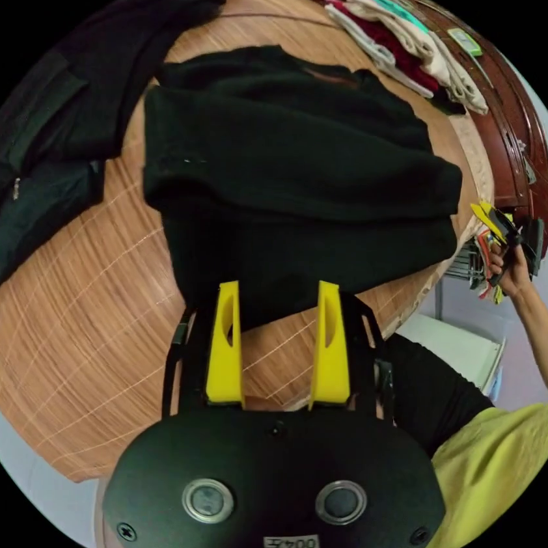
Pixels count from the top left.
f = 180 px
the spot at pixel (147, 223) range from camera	142 millimetres
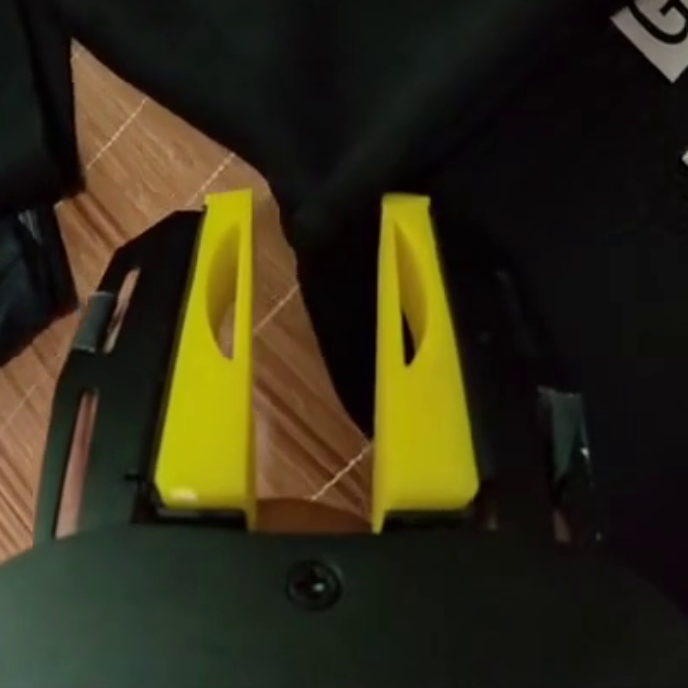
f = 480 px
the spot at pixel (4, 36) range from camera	142 millimetres
